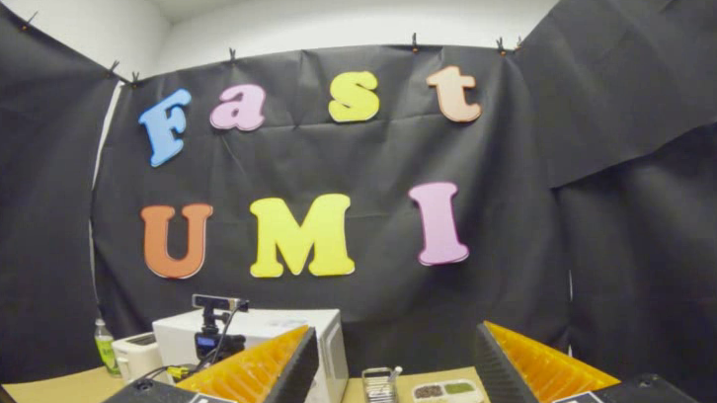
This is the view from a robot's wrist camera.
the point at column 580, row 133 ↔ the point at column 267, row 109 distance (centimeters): 111
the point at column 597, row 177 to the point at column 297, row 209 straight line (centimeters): 97
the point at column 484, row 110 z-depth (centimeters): 109
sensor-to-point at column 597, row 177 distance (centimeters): 76
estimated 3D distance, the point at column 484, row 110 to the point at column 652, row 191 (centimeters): 71
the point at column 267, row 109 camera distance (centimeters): 114
